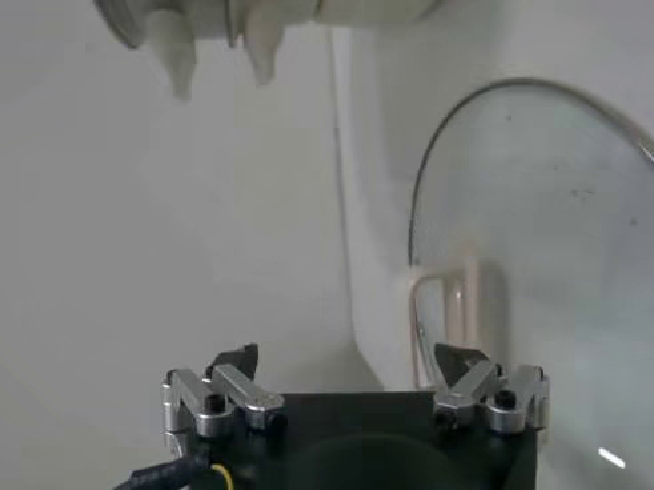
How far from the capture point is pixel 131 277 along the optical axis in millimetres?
626

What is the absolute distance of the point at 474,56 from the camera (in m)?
0.277

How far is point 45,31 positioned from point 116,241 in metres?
0.277

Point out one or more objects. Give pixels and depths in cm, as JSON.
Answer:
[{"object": "white handle", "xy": [452, 310], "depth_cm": 34.3}]

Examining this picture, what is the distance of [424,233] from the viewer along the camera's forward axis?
0.382 meters

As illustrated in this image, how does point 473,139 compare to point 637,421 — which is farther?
point 473,139

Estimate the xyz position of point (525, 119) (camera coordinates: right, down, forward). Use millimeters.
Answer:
(108, -69, 239)

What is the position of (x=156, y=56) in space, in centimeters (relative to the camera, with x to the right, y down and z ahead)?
(-10.5, -11.6, 26.9)

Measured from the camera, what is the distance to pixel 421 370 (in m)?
0.430

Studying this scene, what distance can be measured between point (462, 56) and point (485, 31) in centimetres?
2.9

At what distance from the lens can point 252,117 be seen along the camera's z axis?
0.616m

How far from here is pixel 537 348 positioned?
0.252m

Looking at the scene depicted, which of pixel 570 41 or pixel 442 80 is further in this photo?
pixel 442 80

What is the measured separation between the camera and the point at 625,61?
0.178 m

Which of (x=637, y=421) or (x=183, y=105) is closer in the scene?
(x=637, y=421)

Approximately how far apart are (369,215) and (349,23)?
0.890 ft

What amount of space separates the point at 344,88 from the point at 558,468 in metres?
0.482

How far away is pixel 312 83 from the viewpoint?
62.4 cm
